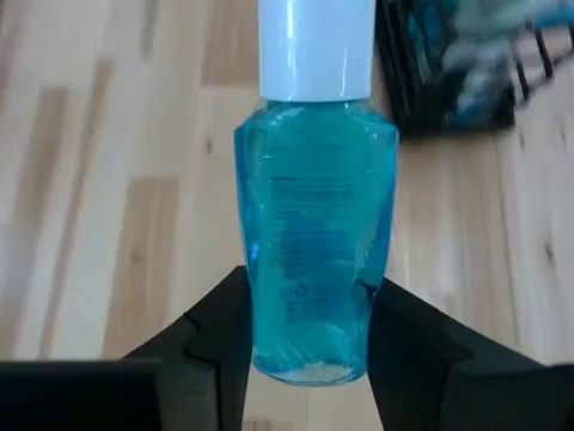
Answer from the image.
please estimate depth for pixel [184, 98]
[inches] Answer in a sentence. From the viewpoint of this photo, pixel [184, 98] is 11.4 in away.
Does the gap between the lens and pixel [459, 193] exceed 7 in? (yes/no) Yes
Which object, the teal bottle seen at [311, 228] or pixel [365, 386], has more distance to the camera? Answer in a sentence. Out of the teal bottle seen at [311, 228] and pixel [365, 386], the one further from the camera is pixel [365, 386].
